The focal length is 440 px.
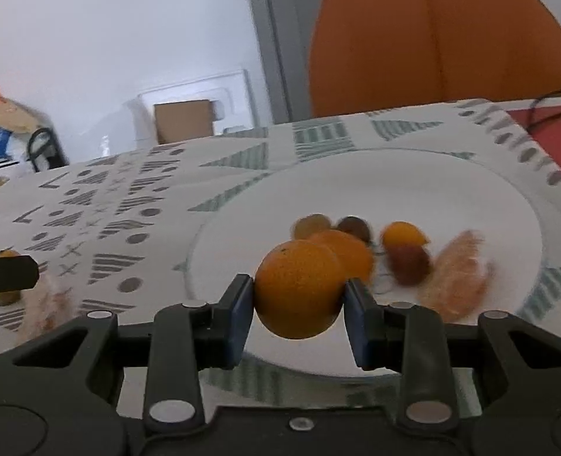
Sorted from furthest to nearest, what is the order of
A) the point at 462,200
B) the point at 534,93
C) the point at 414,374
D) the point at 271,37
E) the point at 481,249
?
the point at 271,37 > the point at 534,93 > the point at 462,200 > the point at 481,249 > the point at 414,374

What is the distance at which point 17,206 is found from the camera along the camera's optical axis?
0.47 metres

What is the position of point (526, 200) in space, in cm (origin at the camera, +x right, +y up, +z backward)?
(14.6, 1.4, -23.2)

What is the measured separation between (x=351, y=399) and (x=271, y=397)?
3.9 cm

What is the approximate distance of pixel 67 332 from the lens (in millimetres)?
83

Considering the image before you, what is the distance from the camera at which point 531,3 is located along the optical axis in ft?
1.95

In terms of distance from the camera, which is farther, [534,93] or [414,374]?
[534,93]

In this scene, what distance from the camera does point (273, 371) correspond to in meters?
0.22

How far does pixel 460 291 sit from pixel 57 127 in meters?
1.97

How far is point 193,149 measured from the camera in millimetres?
494

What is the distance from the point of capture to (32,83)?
166.5 centimetres

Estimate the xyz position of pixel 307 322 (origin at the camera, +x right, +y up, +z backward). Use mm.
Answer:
(8, -28, -128)

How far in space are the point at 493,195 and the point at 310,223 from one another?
0.392ft

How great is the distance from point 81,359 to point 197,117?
168.6cm

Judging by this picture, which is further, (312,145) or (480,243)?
(312,145)

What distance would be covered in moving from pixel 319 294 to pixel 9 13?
205.1cm

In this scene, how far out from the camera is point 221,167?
0.43 metres

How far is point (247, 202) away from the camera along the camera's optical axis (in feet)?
1.00

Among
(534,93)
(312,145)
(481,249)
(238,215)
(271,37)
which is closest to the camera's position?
(481,249)

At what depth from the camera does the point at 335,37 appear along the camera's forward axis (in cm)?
64.6

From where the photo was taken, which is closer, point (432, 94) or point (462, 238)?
point (462, 238)

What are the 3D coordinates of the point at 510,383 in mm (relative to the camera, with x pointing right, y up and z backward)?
(36, -26, -61)

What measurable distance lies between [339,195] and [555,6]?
3.577 feet
